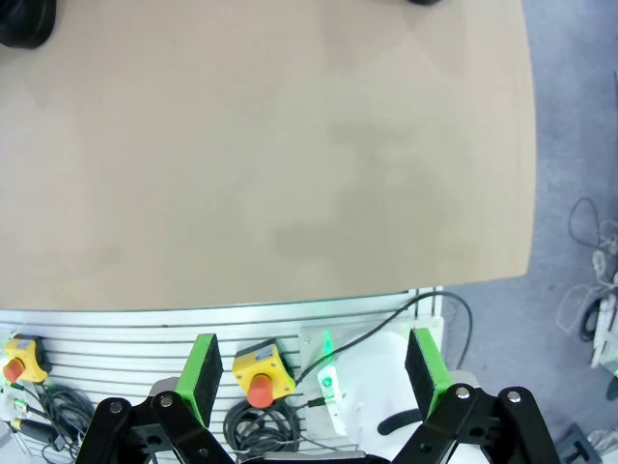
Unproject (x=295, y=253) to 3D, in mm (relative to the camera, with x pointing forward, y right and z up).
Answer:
(370, -13, -16)

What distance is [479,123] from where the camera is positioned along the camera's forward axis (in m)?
0.34

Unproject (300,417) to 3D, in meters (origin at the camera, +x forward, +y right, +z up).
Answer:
(0.575, -0.013, -0.320)

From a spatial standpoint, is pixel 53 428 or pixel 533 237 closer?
pixel 53 428

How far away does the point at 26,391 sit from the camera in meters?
0.49

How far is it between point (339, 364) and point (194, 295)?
10.31 inches

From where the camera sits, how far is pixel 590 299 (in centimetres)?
147.7

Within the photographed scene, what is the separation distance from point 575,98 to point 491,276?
4.909ft

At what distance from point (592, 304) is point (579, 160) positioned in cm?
82.8

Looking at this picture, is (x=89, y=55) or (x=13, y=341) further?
(x=13, y=341)

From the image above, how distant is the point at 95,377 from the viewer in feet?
1.80

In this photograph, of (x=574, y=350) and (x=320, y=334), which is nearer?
(x=320, y=334)

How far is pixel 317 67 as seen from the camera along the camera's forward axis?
0.32m

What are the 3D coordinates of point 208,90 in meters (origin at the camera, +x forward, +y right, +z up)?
(0.322, -0.101, 0.149)

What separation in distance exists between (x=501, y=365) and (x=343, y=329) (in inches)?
56.56

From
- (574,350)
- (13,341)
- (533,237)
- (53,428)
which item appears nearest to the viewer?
(13,341)

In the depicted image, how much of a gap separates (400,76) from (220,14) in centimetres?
19.8

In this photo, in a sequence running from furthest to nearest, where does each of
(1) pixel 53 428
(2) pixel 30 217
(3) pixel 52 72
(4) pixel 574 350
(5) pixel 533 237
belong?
(4) pixel 574 350, (5) pixel 533 237, (1) pixel 53 428, (2) pixel 30 217, (3) pixel 52 72

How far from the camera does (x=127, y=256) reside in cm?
35.9

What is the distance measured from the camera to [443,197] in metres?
0.36

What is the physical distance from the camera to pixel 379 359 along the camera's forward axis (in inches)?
18.96

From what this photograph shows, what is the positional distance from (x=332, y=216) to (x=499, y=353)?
5.167 feet

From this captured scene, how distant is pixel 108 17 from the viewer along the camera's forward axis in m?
0.29
